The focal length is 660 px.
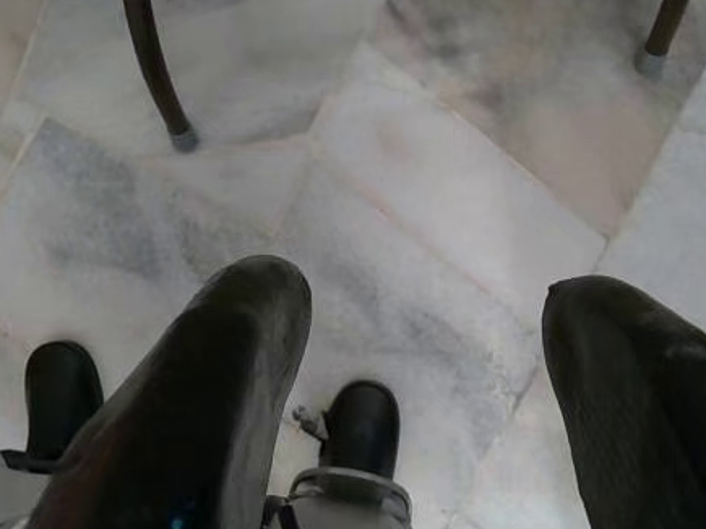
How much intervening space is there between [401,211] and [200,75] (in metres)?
0.251

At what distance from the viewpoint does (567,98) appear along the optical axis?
0.649 meters

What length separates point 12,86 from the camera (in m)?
0.682

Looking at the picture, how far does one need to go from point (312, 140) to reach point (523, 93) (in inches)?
8.65

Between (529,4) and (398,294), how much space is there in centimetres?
32.7

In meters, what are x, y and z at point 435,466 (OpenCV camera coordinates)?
(0.080, 0.197, 0.636)

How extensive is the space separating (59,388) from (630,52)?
0.654 meters

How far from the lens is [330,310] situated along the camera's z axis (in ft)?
2.139

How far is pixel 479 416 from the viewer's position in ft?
2.087

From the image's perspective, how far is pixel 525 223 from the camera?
0.645 metres

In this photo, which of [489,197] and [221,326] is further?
[489,197]

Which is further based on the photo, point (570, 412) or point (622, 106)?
point (622, 106)

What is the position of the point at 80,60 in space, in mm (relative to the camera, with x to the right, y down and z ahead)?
(-283, -212, 678)

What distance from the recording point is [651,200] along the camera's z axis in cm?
63.9

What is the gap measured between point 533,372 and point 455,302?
4.03 inches

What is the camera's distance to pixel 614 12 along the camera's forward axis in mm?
651

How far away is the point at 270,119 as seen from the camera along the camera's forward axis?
2.185ft

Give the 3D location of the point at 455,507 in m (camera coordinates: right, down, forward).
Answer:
(0.099, 0.236, 0.632)

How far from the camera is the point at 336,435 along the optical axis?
0.613 metres

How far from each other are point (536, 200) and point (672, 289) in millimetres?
161
